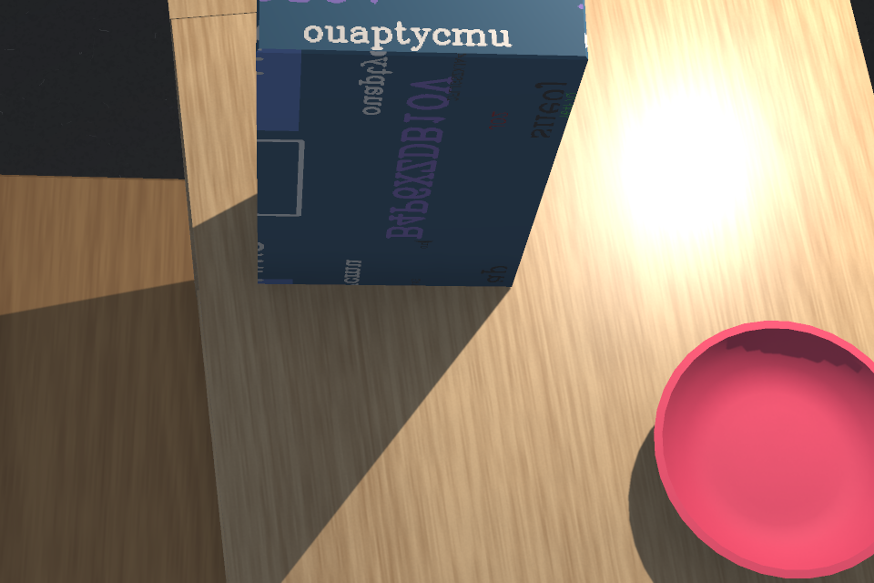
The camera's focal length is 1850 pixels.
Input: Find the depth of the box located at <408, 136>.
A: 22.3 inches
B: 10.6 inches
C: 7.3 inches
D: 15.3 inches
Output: A: 22.3 inches
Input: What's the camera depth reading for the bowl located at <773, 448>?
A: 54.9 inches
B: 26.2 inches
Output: B: 26.2 inches
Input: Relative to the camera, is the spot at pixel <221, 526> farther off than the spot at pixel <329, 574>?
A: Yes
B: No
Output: A: Yes
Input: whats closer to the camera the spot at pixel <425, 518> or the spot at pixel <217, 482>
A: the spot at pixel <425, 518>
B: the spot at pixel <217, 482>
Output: A: the spot at pixel <425, 518>
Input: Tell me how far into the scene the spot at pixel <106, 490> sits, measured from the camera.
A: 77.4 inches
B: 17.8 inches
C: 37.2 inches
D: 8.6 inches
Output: C: 37.2 inches
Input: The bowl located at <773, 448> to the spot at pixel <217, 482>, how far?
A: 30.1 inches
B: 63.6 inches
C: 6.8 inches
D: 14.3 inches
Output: D: 14.3 inches
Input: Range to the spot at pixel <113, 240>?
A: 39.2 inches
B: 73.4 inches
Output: A: 39.2 inches
